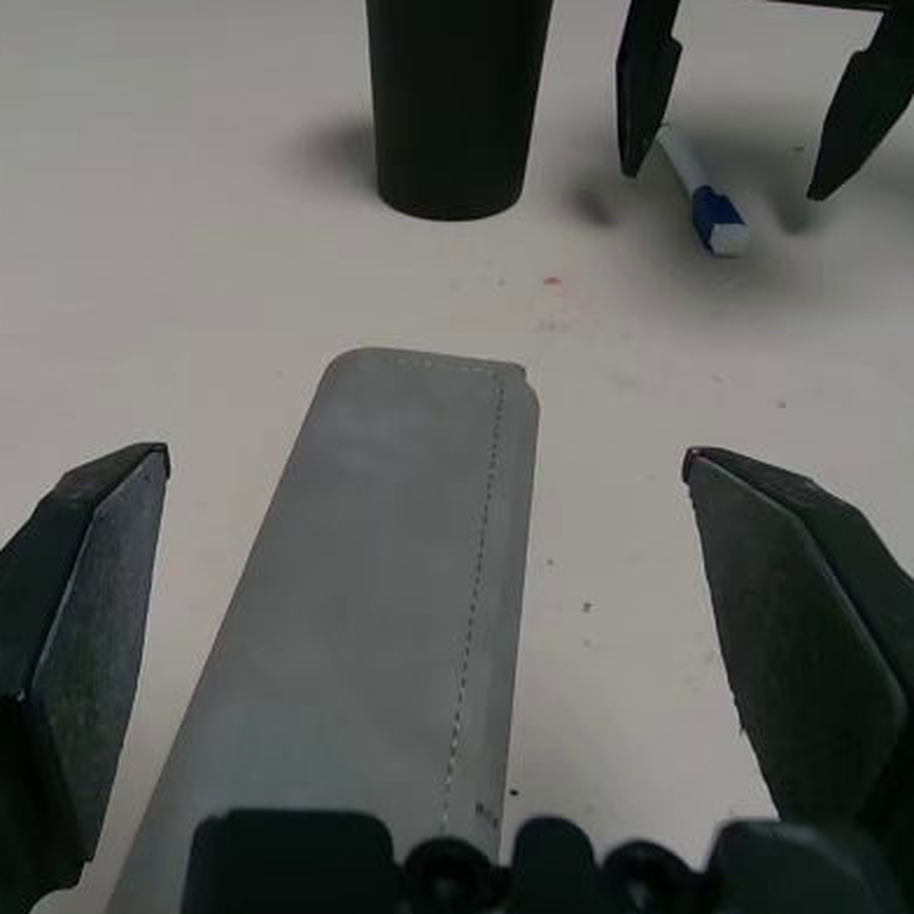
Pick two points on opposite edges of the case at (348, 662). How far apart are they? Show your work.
True size ≈ 6.1 cm
Edge pixels: (227, 613), (510, 729)
Apparent size = √((510 − 227)² + (729 − 613)²) = 306 px
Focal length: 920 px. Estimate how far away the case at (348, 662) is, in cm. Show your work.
Distance = focal length × true size ÷ apparent size = 920 × 6.1 ÷ 306 = 18.3 cm
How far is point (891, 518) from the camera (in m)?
0.23
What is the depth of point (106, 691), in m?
0.09
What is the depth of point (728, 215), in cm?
34.9
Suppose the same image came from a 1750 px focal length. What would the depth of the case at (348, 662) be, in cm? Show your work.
Distance = focal length × true size ÷ apparent size = 1750 × 6.1 ÷ 306 = 34.9 cm
